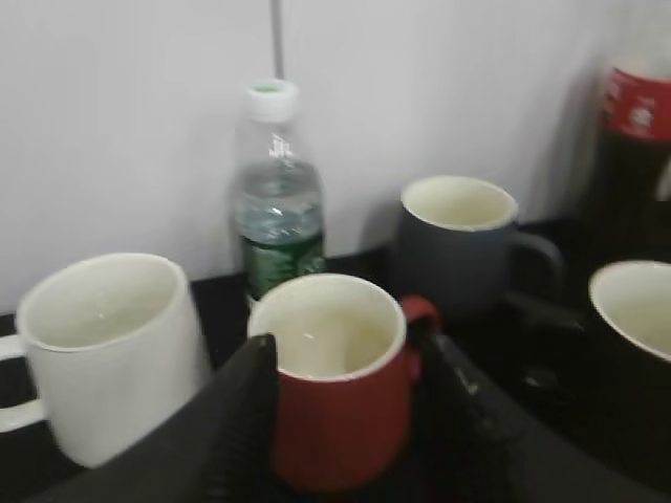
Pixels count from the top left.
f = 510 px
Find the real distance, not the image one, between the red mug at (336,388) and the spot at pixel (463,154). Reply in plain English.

It's about 25.6 cm.

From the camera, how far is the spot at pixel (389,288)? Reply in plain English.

The camera is 37.6 cm from the spot at pixel (389,288).

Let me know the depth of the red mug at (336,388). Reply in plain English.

Maybe 21.9 cm.

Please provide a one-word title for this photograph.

Mugs

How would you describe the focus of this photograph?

The photograph is noticeably blurry, with soft edges throughout.

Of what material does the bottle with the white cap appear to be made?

Clear plastic

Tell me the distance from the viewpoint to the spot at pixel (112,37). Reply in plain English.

29.8 cm or so.

